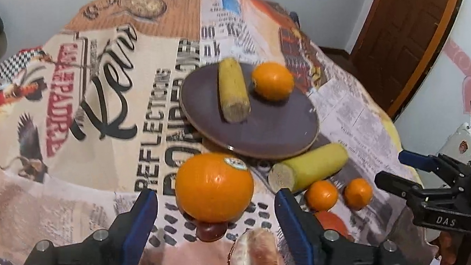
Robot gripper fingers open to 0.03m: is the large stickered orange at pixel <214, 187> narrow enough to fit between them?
no
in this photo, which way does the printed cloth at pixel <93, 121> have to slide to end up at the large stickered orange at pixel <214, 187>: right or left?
right
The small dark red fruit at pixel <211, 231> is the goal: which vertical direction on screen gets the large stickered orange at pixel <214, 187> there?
down
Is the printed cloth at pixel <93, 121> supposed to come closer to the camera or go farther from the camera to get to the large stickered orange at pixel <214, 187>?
closer
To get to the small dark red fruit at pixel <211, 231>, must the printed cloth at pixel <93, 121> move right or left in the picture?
right
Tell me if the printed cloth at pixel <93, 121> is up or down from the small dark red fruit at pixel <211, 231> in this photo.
up
